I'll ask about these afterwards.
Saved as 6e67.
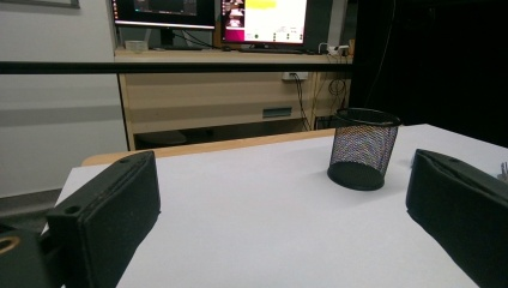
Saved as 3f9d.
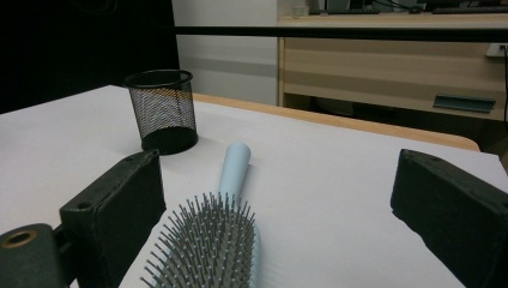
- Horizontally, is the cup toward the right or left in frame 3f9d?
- Left.
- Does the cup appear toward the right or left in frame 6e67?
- Right.
